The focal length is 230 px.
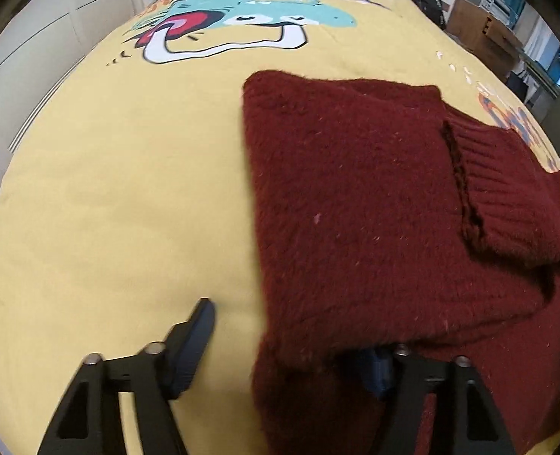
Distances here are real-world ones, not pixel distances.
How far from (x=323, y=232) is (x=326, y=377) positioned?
0.07 metres

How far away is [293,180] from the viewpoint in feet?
0.35

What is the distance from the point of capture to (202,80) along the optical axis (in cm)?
18.7

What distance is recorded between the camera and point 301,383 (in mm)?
84

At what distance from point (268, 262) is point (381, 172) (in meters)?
0.08

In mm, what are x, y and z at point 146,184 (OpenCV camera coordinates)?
(-83, -28, 128)

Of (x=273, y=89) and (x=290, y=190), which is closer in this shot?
(x=290, y=190)

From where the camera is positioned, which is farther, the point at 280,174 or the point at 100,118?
the point at 100,118

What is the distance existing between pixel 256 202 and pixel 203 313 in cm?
5.7

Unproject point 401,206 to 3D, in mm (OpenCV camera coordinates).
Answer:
(64, -12, 112)

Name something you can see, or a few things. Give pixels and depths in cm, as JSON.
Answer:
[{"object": "yellow bedspread", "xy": [106, 213], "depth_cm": 12.0}]

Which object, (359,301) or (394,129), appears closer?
(359,301)

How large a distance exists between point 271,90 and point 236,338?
0.460ft

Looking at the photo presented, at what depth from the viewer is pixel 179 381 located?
0.06 metres

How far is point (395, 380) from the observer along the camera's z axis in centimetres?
5.8

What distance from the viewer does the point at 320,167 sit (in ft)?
0.37

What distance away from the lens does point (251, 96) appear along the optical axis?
0.433ft

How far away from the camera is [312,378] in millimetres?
84
